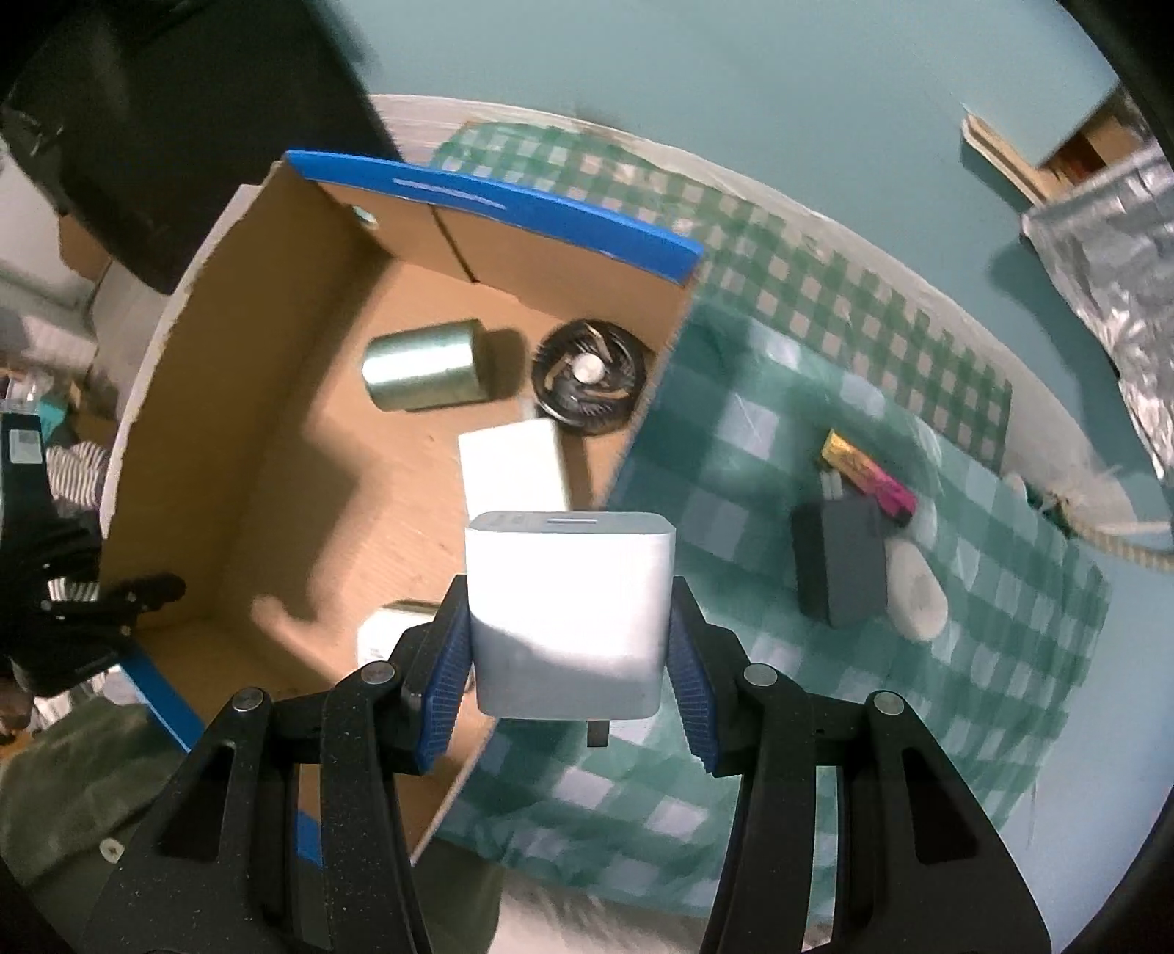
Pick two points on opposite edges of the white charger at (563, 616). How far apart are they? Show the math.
Actual size ≈ 4.3 cm
Edge pixels: (471, 616), (668, 616)
Size in the image = 668 - 471 = 197 px
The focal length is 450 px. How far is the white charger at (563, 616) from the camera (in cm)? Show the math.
Distance from the camera = focal length * actual size / size in the image = 450 * 4.3 / 197 = 9.8 cm
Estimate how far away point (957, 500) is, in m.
0.224
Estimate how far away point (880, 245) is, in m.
0.514
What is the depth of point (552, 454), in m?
0.216
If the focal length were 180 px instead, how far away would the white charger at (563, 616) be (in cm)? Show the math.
Distance from the camera = focal length * actual size / size in the image = 180 * 4.3 / 197 = 3.9 cm
